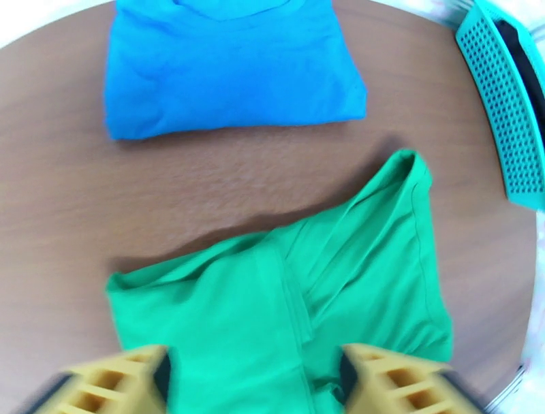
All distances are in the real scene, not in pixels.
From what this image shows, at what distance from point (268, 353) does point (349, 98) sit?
0.789ft

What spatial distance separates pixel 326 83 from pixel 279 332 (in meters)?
0.223

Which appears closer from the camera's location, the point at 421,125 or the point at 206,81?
the point at 206,81

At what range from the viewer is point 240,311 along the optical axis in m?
0.238

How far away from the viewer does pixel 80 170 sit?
0.725 feet

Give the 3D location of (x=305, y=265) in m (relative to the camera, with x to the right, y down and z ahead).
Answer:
(0.039, 0.044, 0.247)

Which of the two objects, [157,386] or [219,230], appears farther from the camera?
[219,230]

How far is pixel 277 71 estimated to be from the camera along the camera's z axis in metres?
0.216

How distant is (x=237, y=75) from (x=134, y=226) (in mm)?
152

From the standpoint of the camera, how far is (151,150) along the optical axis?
0.232m

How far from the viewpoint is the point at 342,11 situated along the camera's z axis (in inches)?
10.54

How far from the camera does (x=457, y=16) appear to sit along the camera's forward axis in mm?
297

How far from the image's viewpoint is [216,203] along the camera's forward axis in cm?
24.0

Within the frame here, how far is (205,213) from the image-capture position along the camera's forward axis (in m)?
0.239

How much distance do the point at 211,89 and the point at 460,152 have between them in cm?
30.2

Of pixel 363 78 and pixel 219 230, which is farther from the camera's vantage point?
pixel 363 78

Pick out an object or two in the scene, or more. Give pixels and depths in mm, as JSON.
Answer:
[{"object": "green shirt", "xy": [354, 285], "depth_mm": 253}, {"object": "blue shirt", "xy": [225, 60], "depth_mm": 212}]

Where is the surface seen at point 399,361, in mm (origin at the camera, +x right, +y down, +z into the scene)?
(43, 45, 72)
